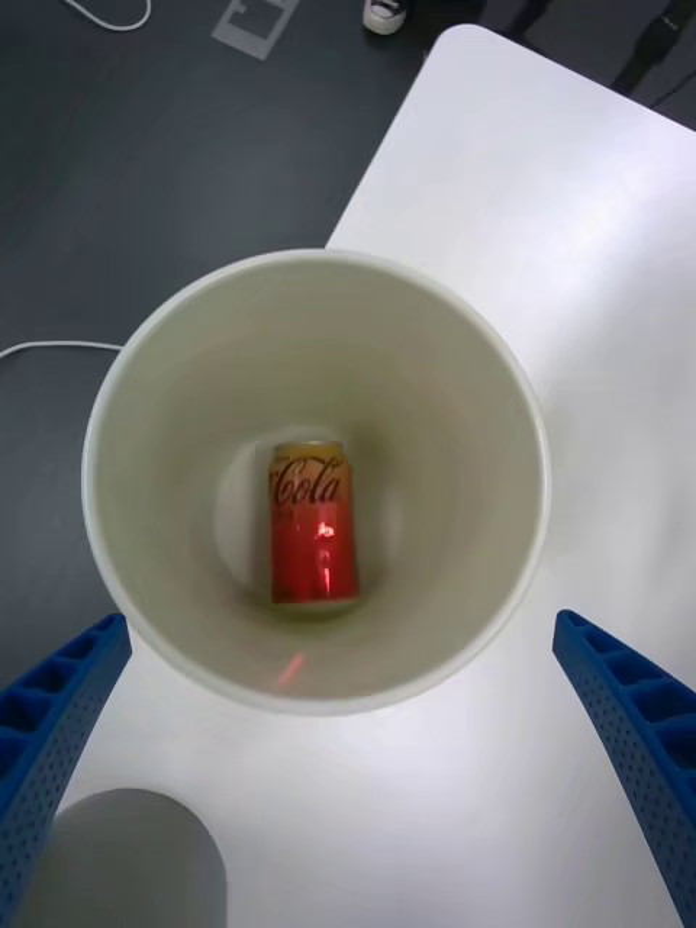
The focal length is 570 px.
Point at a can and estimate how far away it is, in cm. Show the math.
Location: (312, 548)
Endpoints: (271, 524), (352, 522)
Size in pixels = √((352 - 271)² + (524 - 522)²) = 81 px
True size ≈ 5.6 cm
Distance = focal length × true size / size in pixels = 570 × 5.6 / 81 = 39.4 cm
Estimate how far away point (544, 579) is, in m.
0.500
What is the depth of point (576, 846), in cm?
45.5
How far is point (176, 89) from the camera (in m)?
1.441
